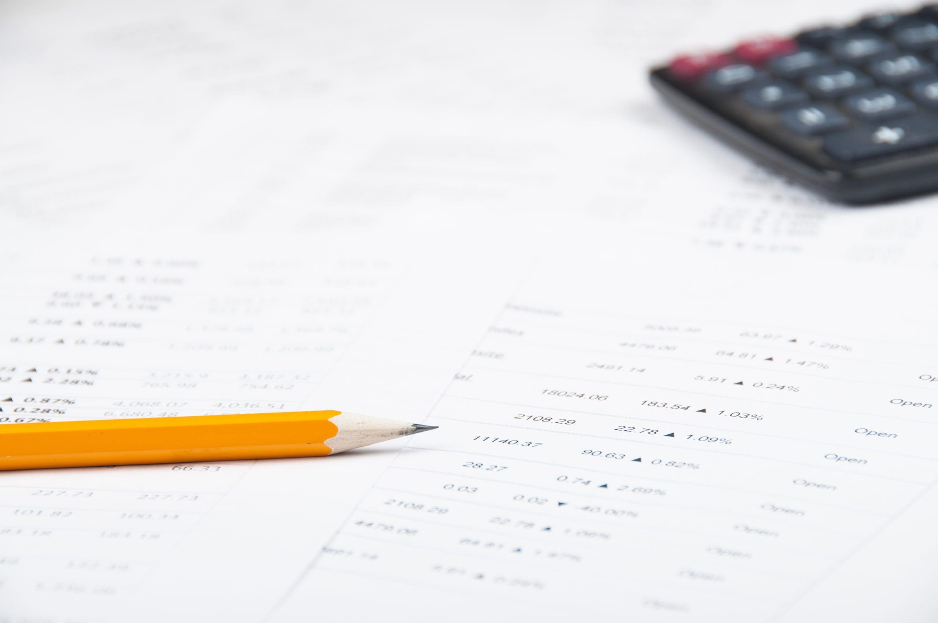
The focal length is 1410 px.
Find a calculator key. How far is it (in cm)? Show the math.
Pixel: (813, 119)
Edge pixels: (781, 119), (849, 120)
Size in pixels = √((849 - 781)² + (120 - 119)²) = 68 px
Physical size ≈ 1.3 cm
Depth = focal length × physical size / size in pixels = 1410 × 1.3 / 68 = 27.0 cm
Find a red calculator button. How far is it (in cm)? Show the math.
Pixel: (764, 49)
Edge pixels: (734, 52), (797, 44)
Size in pixels = √((797 - 734)² + (52 - 44)²) = 64 px
Physical size ≈ 1.3 cm
Depth = focal length × physical size / size in pixels = 1410 × 1.3 / 64 = 28.6 cm
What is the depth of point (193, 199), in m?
0.28
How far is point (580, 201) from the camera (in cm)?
27.2
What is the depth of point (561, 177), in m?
0.28
